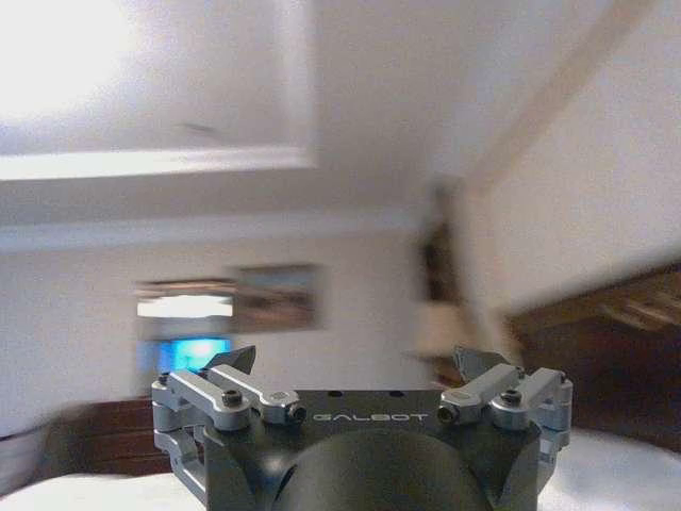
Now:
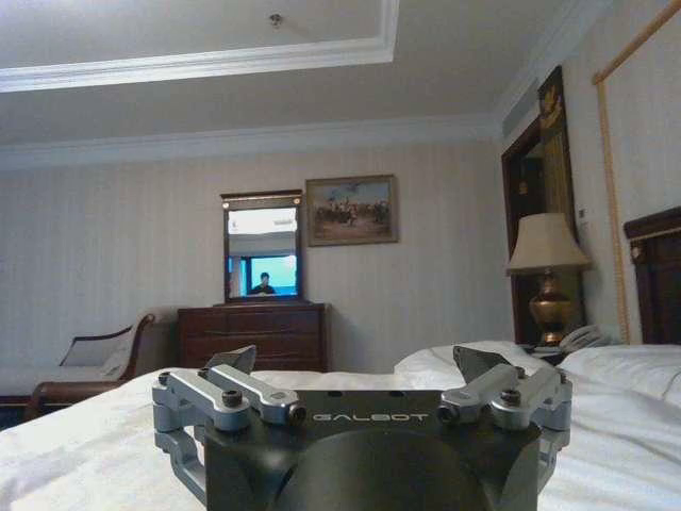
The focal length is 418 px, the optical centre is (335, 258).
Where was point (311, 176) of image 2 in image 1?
[235, 265]
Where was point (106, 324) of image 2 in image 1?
[2, 427]
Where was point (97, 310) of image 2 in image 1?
out of view
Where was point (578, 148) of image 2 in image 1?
[463, 244]
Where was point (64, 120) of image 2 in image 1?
out of view
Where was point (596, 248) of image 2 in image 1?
[483, 333]
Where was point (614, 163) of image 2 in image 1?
[488, 259]
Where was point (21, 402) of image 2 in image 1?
out of view
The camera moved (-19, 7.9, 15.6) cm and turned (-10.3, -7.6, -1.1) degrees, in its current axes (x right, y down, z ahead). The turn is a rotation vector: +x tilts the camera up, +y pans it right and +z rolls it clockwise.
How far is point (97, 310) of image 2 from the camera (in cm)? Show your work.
Match in image 1: out of view, so can't triangulate
Estimated depth ≈ 365.0 cm
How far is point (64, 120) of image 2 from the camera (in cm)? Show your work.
Match in image 1: out of view, so can't triangulate
Estimated depth ≈ 334.3 cm
